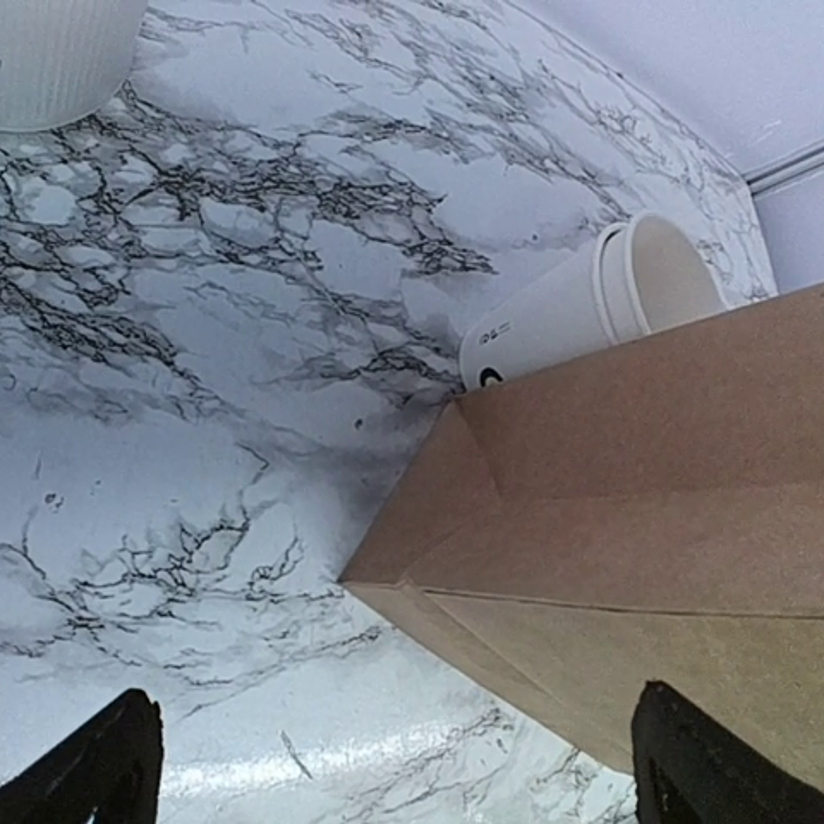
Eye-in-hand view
From fingertips to the lidless white cup at (582, 308), what's the distance in centimetres?
Answer: 19.1 centimeters
Suppose you drive the end effector forward by 10 centimeters. Would you still come up short of the brown paper bag at (685, 507)?
Answer: no
Gripper pointing at the brown paper bag at (685, 507) with under 4 centimeters of offset from its axis?
Answer: no
